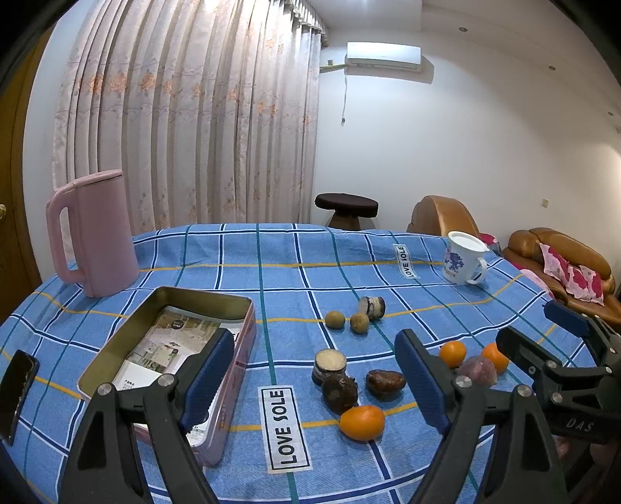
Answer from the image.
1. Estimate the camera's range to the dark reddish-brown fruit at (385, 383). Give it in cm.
20.7 centimetres
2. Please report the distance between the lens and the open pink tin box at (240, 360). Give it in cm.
22.4 centimetres
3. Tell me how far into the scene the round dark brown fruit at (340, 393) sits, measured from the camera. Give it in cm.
19.4 centimetres
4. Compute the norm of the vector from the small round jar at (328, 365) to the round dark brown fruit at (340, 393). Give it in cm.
3.6 centimetres
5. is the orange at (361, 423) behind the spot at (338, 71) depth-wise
no
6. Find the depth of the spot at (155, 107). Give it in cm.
74.7 centimetres
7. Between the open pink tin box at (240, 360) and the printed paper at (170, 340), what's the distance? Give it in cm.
11.3 centimetres
